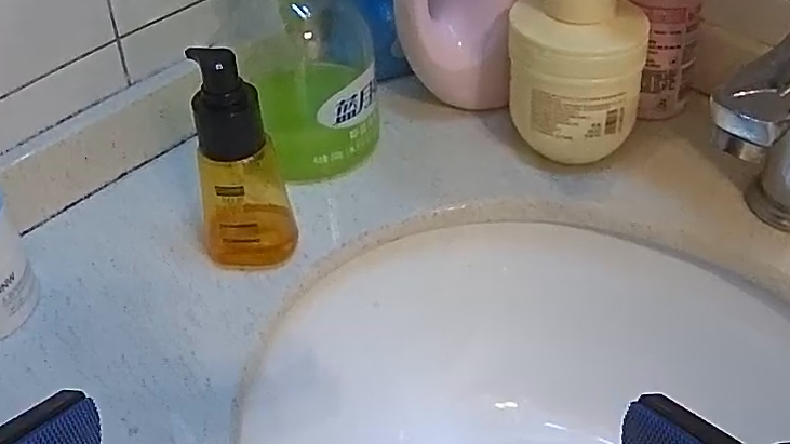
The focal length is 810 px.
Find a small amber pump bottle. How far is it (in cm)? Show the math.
Pixel: (248, 213)
Endpoints: (198, 160), (274, 153)
Span in pixels = sqrt((274 - 198)^2 + (160 - 153)^2) = 76 px
Actual span: about 3.6 cm
Depth = focal length * actual span / span in pixels = 810 * 3.6 / 76 = 38.4 cm
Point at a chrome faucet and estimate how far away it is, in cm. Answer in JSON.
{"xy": [782, 116], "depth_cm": 28.6}
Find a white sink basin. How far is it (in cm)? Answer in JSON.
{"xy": [433, 407], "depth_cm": 47.2}
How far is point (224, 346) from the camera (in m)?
0.37
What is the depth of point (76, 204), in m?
0.46
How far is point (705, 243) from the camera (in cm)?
40.2
